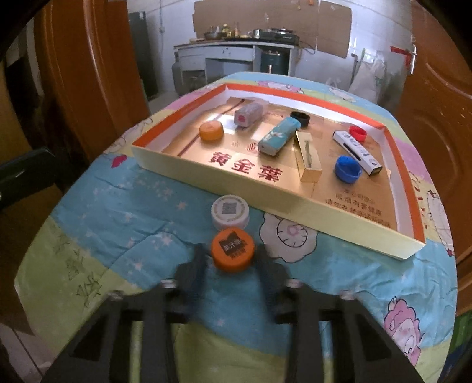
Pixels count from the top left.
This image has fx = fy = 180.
For my lab report, what is the width of the white cap at pixel [230, 211]? No need to be exact. Say it as you would aloud.

one inch

Width across the orange cap at pixel [232, 249], please. No need to be exact. Say it as you would aloud.

one inch

Depth-wise, which is further back, the cardboard tray or the kitchen counter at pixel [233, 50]?

the kitchen counter

